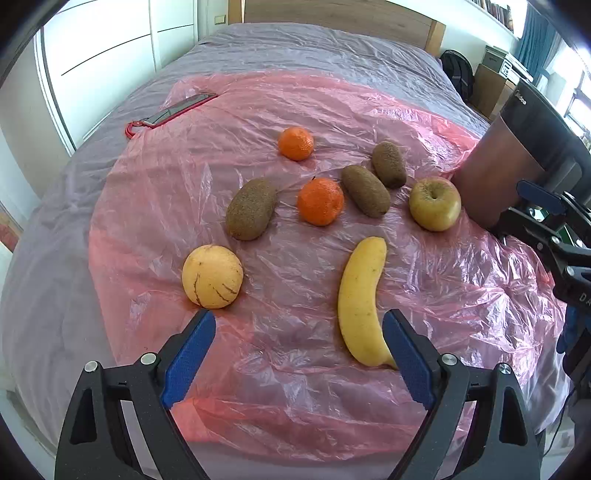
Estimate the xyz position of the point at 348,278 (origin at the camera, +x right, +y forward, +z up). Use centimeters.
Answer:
(4.3, 18.4, -2.4)

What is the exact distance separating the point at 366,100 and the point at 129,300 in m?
0.498

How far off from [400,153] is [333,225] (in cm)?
15.2

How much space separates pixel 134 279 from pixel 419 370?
219 millimetres

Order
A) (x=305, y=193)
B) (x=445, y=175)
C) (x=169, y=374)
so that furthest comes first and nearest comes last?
(x=445, y=175), (x=305, y=193), (x=169, y=374)

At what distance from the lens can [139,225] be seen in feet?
0.647

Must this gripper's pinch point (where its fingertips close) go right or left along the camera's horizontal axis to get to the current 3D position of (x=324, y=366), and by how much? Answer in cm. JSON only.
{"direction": "right", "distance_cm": 2.0}

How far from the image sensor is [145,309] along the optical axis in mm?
154

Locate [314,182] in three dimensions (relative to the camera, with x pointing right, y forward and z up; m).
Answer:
(0.017, 0.209, 0.064)

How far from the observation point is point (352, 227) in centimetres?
22.4

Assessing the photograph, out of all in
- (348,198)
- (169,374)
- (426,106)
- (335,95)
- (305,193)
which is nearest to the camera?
(169,374)

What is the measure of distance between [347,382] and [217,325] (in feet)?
0.343

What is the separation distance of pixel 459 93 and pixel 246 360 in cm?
197.7

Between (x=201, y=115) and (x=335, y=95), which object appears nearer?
(x=201, y=115)

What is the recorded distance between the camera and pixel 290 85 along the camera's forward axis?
36.1 cm

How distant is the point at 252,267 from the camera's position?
0.646ft

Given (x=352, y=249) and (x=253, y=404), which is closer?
(x=253, y=404)

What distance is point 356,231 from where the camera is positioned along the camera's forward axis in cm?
22.1

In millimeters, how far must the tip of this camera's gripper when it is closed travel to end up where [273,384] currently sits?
59

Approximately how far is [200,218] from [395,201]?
0.223m

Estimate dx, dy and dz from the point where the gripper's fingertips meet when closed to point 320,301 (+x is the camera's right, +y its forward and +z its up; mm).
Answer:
(20, 55, -8)

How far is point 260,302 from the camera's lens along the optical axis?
181 mm

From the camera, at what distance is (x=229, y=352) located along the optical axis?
145mm

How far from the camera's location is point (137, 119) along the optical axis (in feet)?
1.082

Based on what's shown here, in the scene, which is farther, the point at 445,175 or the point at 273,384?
the point at 445,175

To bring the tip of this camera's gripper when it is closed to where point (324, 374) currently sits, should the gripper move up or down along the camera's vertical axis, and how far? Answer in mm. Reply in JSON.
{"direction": "down", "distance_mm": 53}

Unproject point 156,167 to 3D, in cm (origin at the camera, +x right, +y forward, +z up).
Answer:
(-17.7, 23.4, 10.4)
